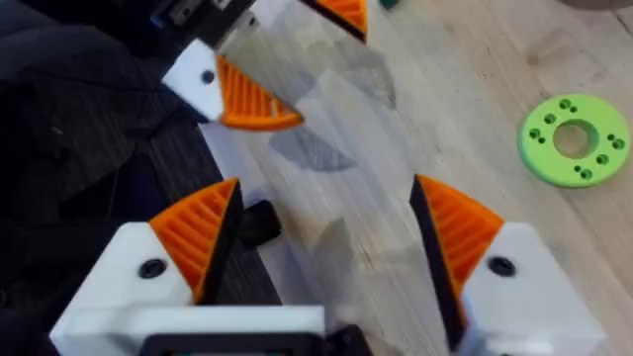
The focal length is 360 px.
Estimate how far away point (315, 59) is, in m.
0.441
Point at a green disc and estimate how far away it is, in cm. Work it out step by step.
Location: (575, 109)
Opposite edges: (574, 94), (574, 186)
Span in the image = 186 − 94 = 92 px
Physical span ≈ 8.8 cm
Distance from the camera = focal length × physical span / span in the image = 360 × 8.8 / 92 = 34.4 cm
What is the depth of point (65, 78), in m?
1.610
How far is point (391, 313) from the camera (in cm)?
38.3
